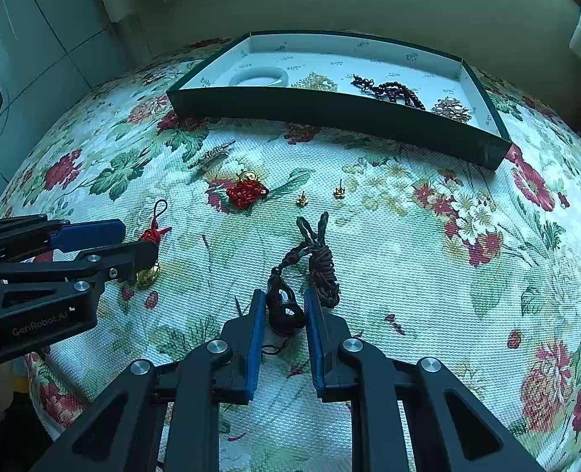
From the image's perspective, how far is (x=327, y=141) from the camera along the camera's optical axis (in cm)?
19.7

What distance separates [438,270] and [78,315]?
0.18 metres

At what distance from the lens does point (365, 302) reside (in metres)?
0.13

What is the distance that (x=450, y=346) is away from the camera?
0.362 ft

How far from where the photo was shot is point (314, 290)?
114 millimetres

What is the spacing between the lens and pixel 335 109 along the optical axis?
187 millimetres

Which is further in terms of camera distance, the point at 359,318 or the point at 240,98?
the point at 240,98

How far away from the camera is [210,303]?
0.448 ft

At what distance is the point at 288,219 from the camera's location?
0.527 feet

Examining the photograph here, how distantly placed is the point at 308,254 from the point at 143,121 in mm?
266

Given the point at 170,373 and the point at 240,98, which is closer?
the point at 170,373

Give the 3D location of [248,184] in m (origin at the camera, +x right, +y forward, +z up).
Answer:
(-0.027, 0.165, 0.034)

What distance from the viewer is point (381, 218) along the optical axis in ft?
0.51

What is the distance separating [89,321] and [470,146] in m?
0.26

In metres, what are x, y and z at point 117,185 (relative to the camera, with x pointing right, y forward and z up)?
(-0.163, 0.198, 0.048)

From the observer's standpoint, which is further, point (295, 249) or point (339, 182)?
point (339, 182)

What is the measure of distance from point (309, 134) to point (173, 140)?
0.433 ft

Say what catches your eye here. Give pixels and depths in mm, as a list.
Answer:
- black pendant (282,309): 117 mm
- tassel (155,234): 157 mm
